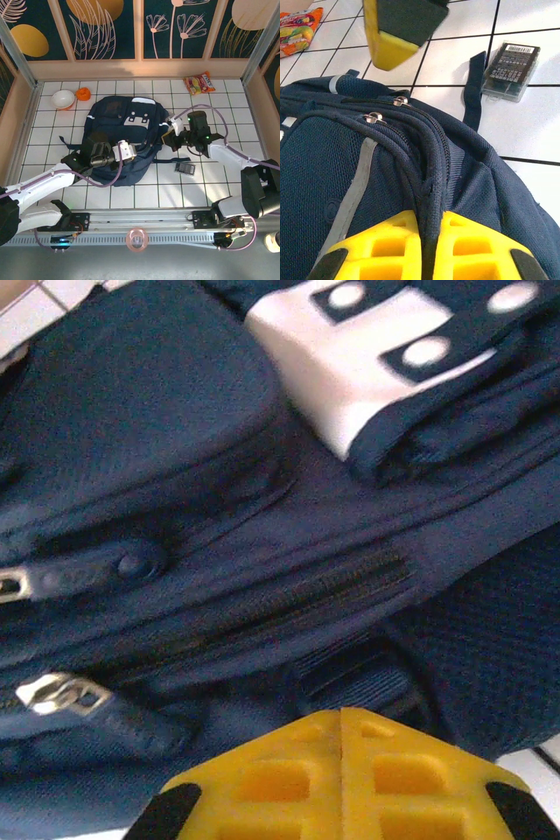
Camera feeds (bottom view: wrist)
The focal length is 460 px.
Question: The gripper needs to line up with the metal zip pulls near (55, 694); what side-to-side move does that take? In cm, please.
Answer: Just about 6 cm left.

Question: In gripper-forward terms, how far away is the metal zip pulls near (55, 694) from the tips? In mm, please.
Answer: Looks like 9 mm.

